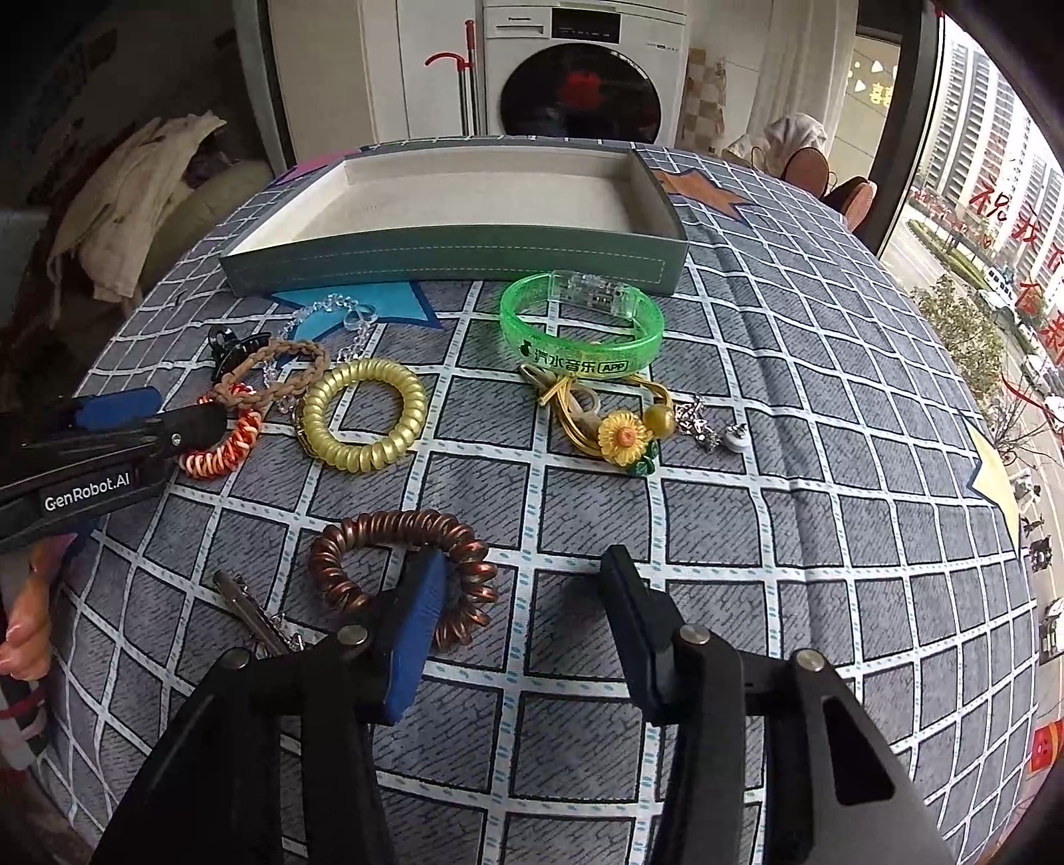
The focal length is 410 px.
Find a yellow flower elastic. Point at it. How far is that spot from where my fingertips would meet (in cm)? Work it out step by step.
Where the fingertips would meet: at (524, 567), depth ≈ 12.9 cm
Yellow flower elastic: at (622, 434), depth ≈ 13.8 cm
Forward = object depth − fingertip depth = 13.8 − 12.9 = 0.9 cm
Right of the fingertips ≈ 3.4 cm
Down from the fingertips ≈ -4.3 cm
Total distance = √(forward² + right² + down²) = √(0.9² + 3.4² + (-4.3)²) = 5.6 cm
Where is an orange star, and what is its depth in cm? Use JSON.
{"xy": [692, 184], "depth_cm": 33.5}
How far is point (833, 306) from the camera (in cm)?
22.0
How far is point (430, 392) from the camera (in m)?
0.167
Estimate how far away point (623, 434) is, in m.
0.139
